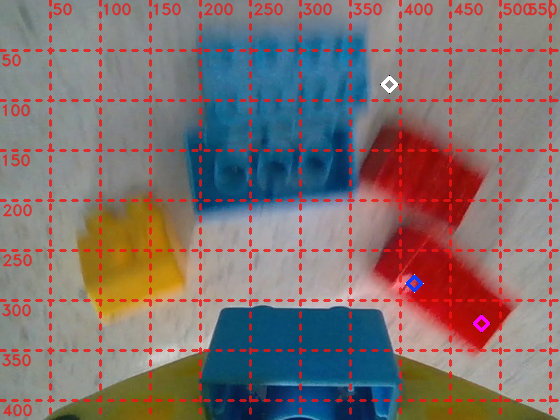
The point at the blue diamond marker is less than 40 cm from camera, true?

Yes.

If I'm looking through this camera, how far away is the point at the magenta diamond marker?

Around 18.8 cm.

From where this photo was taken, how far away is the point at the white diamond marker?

Around 18.2 cm.

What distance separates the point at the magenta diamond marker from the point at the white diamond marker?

Around 11.8 cm.

